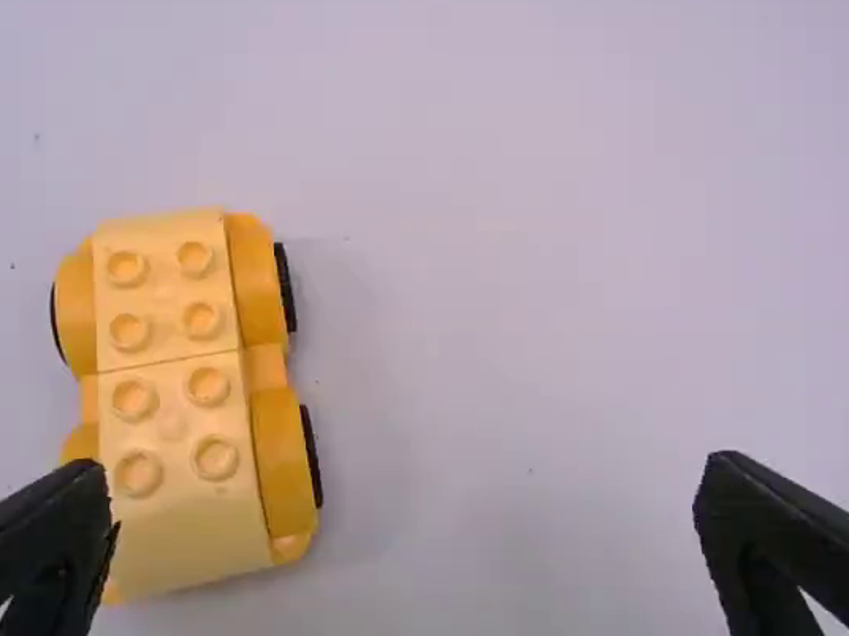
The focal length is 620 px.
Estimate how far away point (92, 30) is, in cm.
23.1
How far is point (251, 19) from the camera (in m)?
0.241
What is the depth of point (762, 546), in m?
0.078
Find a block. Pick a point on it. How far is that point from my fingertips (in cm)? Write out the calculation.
Where the fingertips would meet: at (407, 491), depth ≈ 9.5 cm
Block: at (176, 458), depth ≈ 13.4 cm
Ahead = object depth − fingertip depth = 13.4 − 9.5 = 3.9 cm
Right of the fingertips ≈ -5.0 cm
Down from the fingertips ≈ 0.7 cm
Distance = √(ahead² + right² + down²) = √(3.9² + (-5.0)² + 0.7²) = 6.4 cm
